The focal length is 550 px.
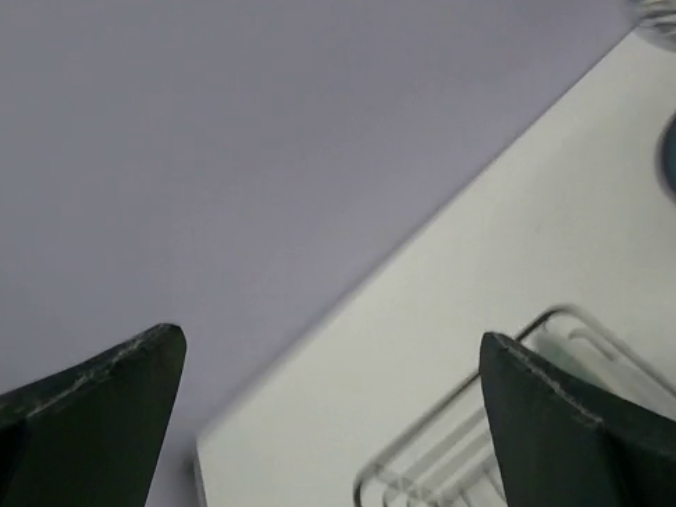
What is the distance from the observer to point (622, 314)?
0.51 m

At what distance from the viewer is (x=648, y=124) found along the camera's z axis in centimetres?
61.6

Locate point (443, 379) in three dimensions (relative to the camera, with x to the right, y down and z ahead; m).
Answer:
(0.117, 0.140, 0.601)

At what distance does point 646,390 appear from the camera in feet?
1.51

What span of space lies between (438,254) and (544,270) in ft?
0.50

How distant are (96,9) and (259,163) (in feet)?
0.74

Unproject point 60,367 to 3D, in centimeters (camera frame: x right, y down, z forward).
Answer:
(-36.7, 15.0, 72.0)

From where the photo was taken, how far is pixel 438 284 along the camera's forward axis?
0.68 meters

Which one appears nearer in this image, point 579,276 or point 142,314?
point 579,276

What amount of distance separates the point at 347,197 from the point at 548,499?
0.64 meters

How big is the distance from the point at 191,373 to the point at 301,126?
39.2cm

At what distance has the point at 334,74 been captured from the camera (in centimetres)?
63.1

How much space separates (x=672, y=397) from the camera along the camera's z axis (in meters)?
0.45

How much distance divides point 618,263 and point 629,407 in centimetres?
51.3

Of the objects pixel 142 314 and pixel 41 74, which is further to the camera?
pixel 142 314

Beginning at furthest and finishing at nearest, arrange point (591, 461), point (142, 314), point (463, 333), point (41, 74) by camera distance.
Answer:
1. point (142, 314)
2. point (463, 333)
3. point (41, 74)
4. point (591, 461)

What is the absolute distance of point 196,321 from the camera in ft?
2.45

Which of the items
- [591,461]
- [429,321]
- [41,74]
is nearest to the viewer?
[591,461]

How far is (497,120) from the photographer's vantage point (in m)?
0.73

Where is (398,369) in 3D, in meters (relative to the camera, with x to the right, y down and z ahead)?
(0.073, 0.139, 0.649)

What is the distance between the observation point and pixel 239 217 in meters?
0.69

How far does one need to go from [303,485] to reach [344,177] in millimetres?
381
